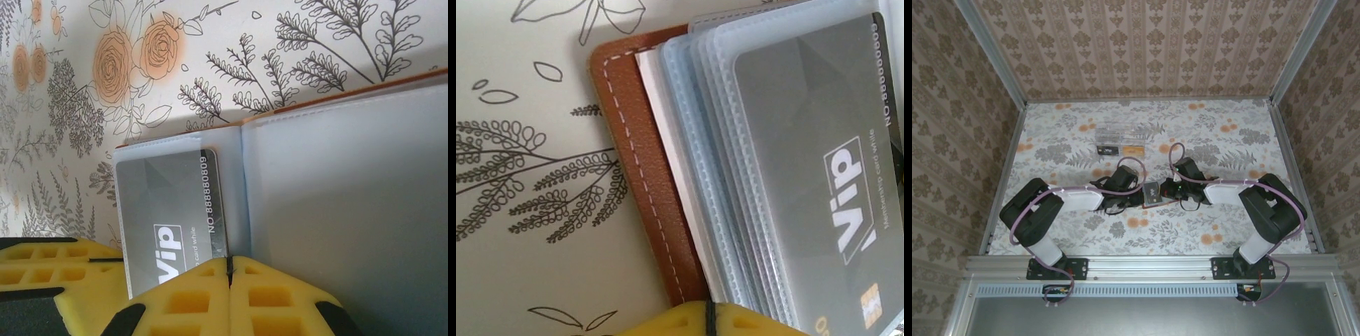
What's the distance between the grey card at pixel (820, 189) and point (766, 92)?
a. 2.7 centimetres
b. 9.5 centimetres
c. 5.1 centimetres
a
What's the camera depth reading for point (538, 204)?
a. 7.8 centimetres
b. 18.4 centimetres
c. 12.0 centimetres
a
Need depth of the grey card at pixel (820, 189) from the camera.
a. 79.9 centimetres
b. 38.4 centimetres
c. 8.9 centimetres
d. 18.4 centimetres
c
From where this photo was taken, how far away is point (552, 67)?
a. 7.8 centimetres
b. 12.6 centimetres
a
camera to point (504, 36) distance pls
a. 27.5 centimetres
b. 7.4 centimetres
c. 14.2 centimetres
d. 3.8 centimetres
b
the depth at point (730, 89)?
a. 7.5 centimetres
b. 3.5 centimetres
a
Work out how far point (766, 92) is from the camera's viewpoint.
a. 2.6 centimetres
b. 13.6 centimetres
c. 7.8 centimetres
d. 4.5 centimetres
c
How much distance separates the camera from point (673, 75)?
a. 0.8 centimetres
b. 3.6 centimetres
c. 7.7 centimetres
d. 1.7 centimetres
c
